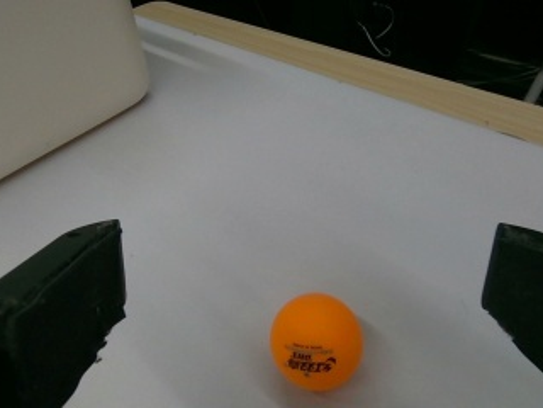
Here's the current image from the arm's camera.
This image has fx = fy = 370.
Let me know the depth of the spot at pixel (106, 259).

The spot at pixel (106, 259) sits about 7.8 centimetres away.

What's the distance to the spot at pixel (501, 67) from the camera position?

Looks like 161.3 centimetres.

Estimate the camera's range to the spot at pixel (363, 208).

It's 23.8 centimetres away.

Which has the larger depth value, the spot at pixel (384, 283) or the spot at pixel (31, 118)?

the spot at pixel (31, 118)

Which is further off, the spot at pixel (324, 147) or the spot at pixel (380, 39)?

The spot at pixel (380, 39) is further away.

